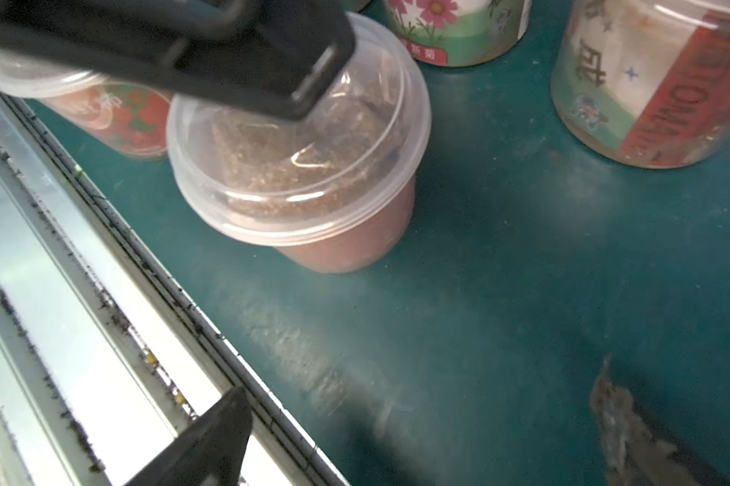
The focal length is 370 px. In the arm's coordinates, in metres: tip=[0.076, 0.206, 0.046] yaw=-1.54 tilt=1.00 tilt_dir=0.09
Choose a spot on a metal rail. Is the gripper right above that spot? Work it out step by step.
Metal rail: pixel (35, 321)
Where the gripper would land: (430, 422)
Error right in the picture: about -0.173 m
Error up in the picture: about 0.035 m
Picture right, in the arm's axes = (cos(yaw), sin(yaw)) = (cos(-1.54), sin(-1.54)) = (0.031, -1.000)
Picture up, in the arm's axes = (-sin(yaw), cos(yaw)) = (1.000, 0.031)
Move = error right * picture right + error up * picture up = -0.173 * (0.031, -1.000) + 0.035 * (1.000, 0.031) = (0.030, 0.174) m
Goal = tip + move = (0.076, 0.206) + (0.030, 0.174) = (0.106, 0.380) m
Length of the move = sqrt(0.030^2 + 0.174^2) = 0.177 m
Lined up (within 0.02 m)? 0.177 >= 0.02, so no
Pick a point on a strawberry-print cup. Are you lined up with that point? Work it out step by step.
Strawberry-print cup: pixel (120, 117)
Where the gripper would land: (430, 422)
Error right in the picture: about -0.132 m
Error up in the picture: about 0.106 m
Picture right, in the arm's axes = (cos(yaw), sin(yaw)) = (cos(-1.54), sin(-1.54)) = (0.031, -1.000)
Picture up, in the arm's axes = (-sin(yaw), cos(yaw)) = (1.000, 0.031)
Move = error right * picture right + error up * picture up = -0.132 * (0.031, -1.000) + 0.106 * (1.000, 0.031) = (0.102, 0.135) m
Goal = tip + move = (0.076, 0.206) + (0.102, 0.135) = (0.178, 0.341) m
Length of the move = sqrt(0.102^2 + 0.135^2) = 0.169 m
Lined up (within 0.02 m)? 0.169 >= 0.02, so no
